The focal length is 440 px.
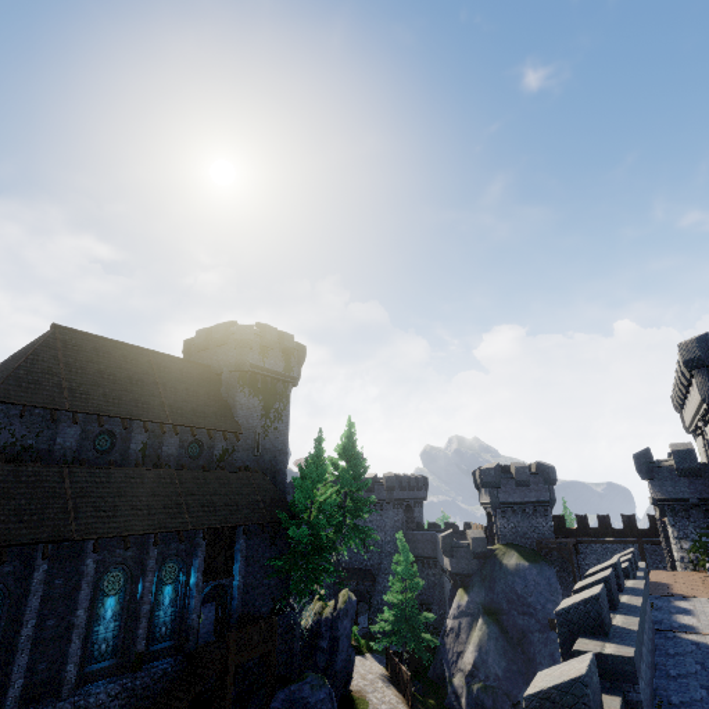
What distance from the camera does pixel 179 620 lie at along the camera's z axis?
24.6 metres

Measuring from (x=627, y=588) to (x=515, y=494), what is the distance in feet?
84.9

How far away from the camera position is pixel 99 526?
21.9m

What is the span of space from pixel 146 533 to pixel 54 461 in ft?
19.3

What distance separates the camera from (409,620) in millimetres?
38994

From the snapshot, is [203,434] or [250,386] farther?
[250,386]

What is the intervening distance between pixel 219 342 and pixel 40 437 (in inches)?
576

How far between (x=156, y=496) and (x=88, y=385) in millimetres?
7400

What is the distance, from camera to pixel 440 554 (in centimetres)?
4896

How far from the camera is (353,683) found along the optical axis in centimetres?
3543

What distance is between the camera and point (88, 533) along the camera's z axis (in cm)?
2130

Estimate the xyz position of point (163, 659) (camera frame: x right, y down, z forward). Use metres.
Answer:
(-9.41, 15.06, 23.68)

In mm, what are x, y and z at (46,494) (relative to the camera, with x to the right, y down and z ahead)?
(-13698, 6192, 21102)

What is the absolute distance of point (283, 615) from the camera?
30.5 m

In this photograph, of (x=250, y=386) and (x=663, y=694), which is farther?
(x=250, y=386)

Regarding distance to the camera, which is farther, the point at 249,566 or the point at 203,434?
the point at 203,434

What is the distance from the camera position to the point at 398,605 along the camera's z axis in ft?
131

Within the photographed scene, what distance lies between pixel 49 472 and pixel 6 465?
1.70 metres

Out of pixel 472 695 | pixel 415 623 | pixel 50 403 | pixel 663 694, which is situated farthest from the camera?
pixel 415 623

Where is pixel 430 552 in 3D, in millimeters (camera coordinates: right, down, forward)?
(9093, 23105, 53303)

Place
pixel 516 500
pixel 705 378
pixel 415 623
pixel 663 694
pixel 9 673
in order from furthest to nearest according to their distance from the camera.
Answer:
pixel 516 500
pixel 415 623
pixel 705 378
pixel 9 673
pixel 663 694

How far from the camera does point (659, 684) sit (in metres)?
12.8

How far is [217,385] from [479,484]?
27498 mm
